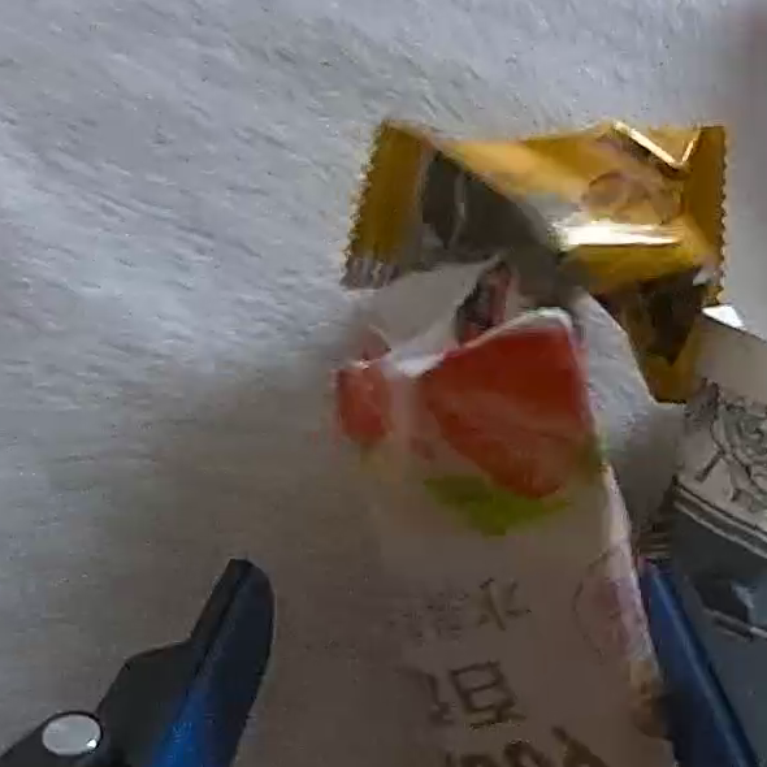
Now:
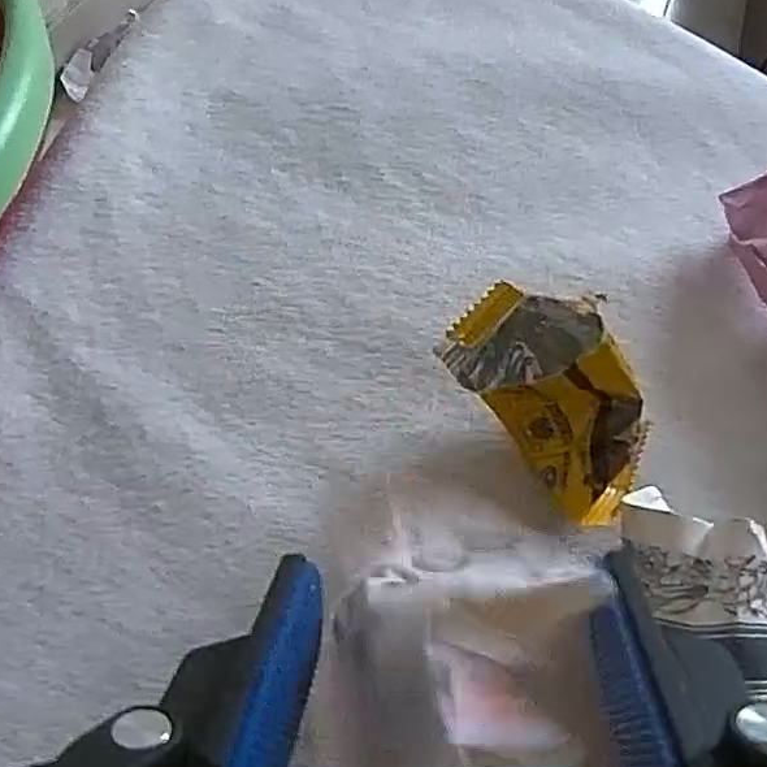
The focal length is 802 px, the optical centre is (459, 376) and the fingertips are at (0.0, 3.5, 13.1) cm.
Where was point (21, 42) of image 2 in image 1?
out of view
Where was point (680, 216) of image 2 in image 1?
out of view
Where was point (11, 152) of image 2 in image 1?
out of view
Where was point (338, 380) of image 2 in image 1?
[240, 102]
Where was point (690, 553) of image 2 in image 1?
out of view
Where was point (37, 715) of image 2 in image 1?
out of view
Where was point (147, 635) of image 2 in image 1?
out of view
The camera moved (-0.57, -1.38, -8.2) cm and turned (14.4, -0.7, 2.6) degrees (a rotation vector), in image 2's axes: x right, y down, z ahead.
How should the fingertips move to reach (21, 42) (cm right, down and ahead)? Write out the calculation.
In image 1: out of view, so can't triangulate
Estimated depth ≈ 19.2 cm
Right of the camera ≈ -12.7 cm
Down from the camera ≈ -9.7 cm
Offset = (right, down, depth) − fingertips = (-12.7, -9.7, 19.2) − (0.0, 3.5, 13.1) = (-12.7, -13.2, 6.1) cm
Between the fingers? no
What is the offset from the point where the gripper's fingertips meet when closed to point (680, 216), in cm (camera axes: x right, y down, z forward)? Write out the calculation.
In image 1: out of view, so can't triangulate
Estimated depth ≈ 30.4 cm
Right of the camera ≈ 8.7 cm
Down from the camera ≈ -6.3 cm
Offset = (right, down, depth) − fingertips = (8.7, -6.3, 30.4) − (0.0, 3.5, 13.1) = (8.7, -9.8, 17.3) cm
Between the fingers? no
